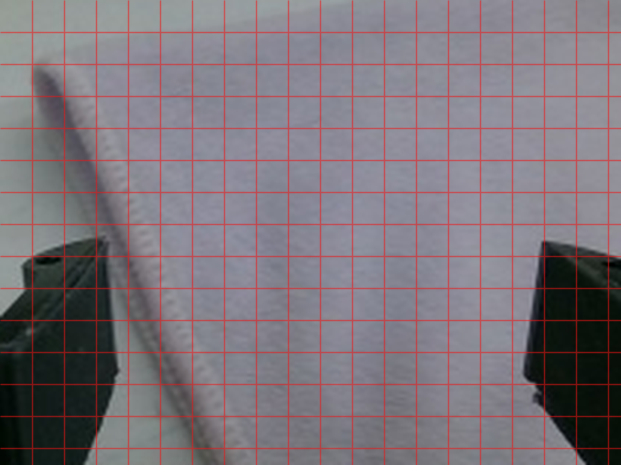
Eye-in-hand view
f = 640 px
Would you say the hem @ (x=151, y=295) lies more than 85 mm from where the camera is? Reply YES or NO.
YES
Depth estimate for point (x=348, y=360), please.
143 mm
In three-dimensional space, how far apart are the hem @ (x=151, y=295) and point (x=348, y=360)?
46 mm
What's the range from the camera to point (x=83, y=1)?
200 mm
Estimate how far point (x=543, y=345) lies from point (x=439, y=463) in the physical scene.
47 mm
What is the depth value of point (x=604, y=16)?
277 mm
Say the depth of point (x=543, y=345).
100 mm
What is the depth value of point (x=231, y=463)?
122 mm
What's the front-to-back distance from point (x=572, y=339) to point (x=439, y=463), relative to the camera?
41 mm
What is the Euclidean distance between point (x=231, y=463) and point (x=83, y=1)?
153 mm
